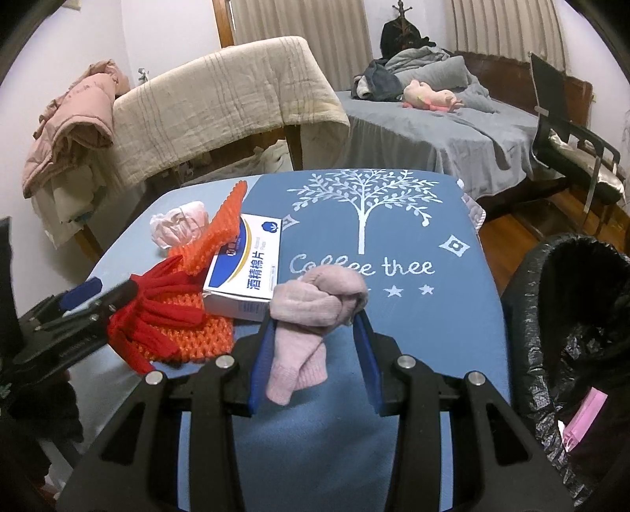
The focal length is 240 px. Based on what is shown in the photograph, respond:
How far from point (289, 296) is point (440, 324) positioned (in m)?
0.120

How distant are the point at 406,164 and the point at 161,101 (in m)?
0.798

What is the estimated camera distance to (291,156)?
732 mm

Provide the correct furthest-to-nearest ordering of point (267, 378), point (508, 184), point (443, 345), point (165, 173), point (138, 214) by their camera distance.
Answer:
1. point (165, 173)
2. point (138, 214)
3. point (508, 184)
4. point (443, 345)
5. point (267, 378)

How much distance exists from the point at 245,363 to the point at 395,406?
0.053 metres

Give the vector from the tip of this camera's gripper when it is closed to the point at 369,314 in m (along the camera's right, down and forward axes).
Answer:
(0.040, 0.006, 0.048)

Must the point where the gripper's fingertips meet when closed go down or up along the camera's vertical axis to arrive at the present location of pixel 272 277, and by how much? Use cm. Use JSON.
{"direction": "up", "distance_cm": 2.2}

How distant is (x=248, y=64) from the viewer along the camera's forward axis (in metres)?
0.451

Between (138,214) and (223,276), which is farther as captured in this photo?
(138,214)

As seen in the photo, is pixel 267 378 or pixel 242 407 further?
pixel 267 378

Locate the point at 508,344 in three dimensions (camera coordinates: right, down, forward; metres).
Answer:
(0.145, 0.065, 0.130)

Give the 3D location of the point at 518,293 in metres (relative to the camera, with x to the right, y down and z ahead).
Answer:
(0.169, 0.030, 0.148)

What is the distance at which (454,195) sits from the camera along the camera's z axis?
0.920ft

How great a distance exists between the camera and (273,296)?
0.112 meters

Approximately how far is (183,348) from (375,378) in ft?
0.502

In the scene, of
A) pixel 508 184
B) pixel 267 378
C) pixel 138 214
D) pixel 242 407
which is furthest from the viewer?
pixel 138 214

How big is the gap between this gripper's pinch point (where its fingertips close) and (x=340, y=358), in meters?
0.044

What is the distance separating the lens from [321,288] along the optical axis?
0.353ft

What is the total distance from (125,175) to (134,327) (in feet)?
1.978

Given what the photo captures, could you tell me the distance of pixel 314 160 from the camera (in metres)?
0.671

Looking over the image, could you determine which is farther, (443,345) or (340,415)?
(443,345)

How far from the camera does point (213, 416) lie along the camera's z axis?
5.1cm

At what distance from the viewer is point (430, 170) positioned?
651 millimetres

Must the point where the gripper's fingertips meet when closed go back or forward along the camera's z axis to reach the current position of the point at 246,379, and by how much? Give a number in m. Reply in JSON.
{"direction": "back", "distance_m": 0.059}

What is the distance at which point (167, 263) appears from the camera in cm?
21.8

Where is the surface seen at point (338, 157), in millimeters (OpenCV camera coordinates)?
(63, -286, 644)

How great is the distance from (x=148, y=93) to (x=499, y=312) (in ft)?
2.593
